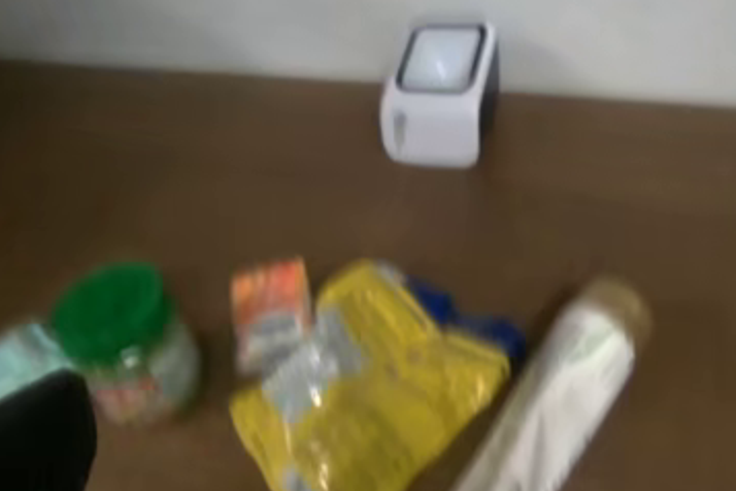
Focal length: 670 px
Question: In the camera view, does sliding the white tube toward the green lid mean moving it left or right?
Answer: Left

Question: If a cursor that belongs on the yellow packet seen at (378, 390) sat on the white tube instead, which way would it be off, right or left?
Answer: Right

Question: Scanning the image from right to left, would you reach the green lid before or after the gripper?
Answer: After

